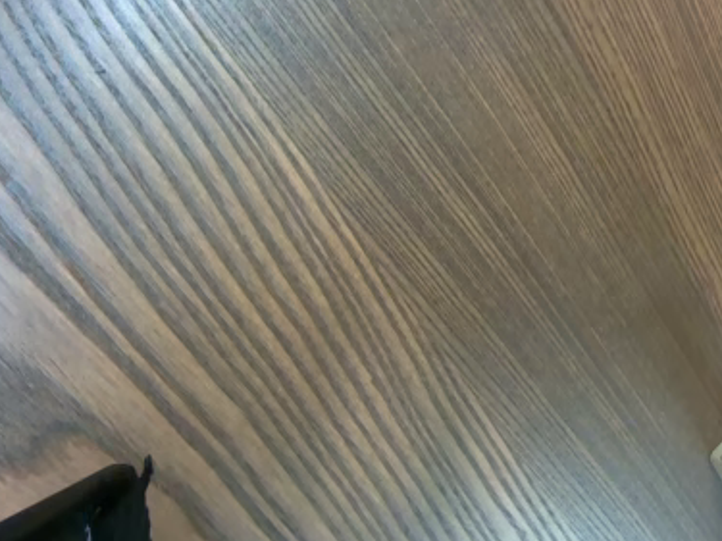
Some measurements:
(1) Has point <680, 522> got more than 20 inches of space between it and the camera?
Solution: no
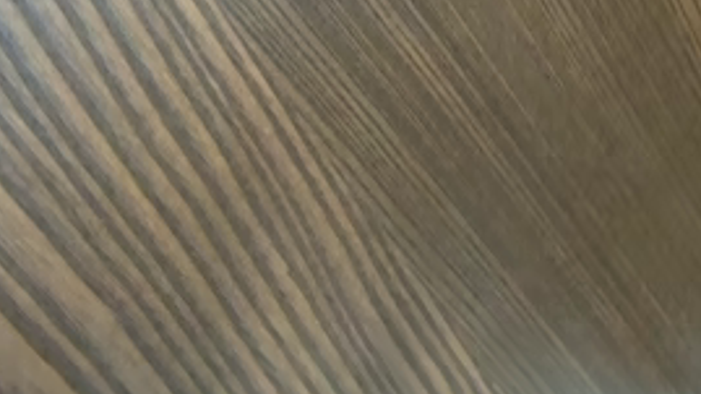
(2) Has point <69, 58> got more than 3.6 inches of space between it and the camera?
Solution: yes
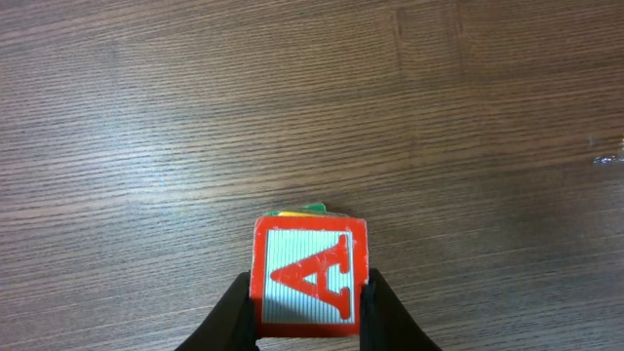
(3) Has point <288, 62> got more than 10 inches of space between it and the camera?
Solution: no
